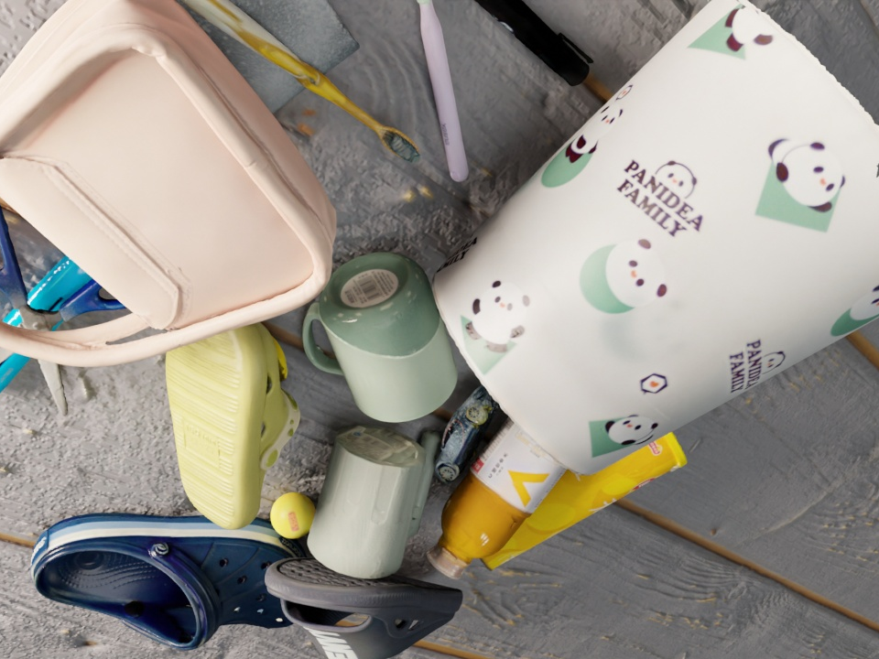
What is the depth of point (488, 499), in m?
0.71
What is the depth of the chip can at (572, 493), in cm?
80.2
